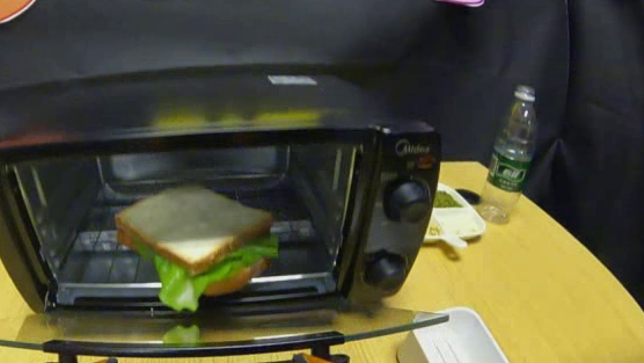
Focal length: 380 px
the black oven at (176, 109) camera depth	258 millimetres
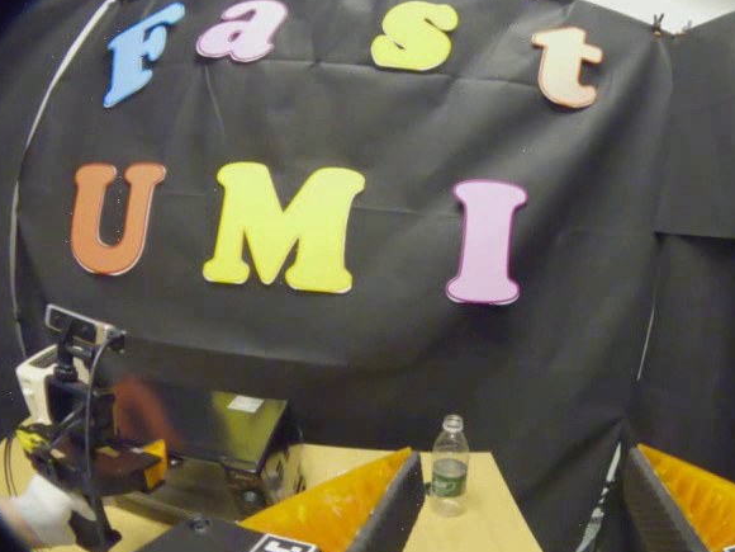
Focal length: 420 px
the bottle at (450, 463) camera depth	569 millimetres
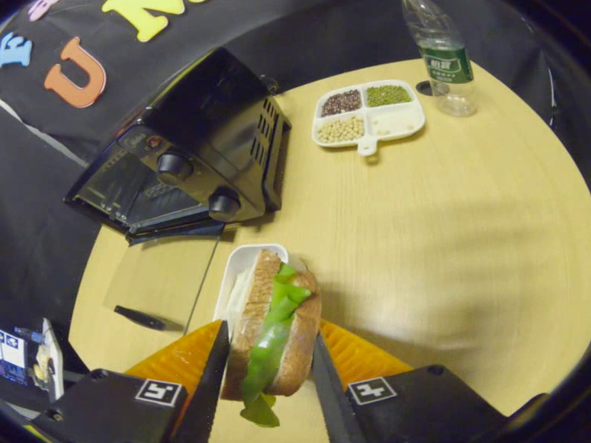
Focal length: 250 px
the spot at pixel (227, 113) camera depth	246 millimetres
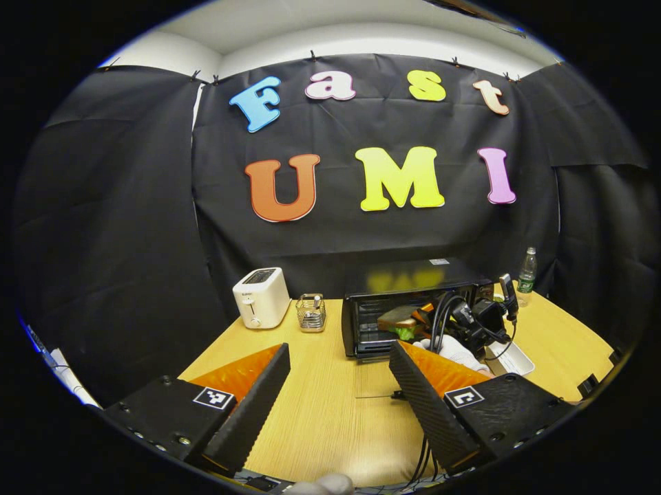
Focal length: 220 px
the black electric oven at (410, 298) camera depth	401 millimetres
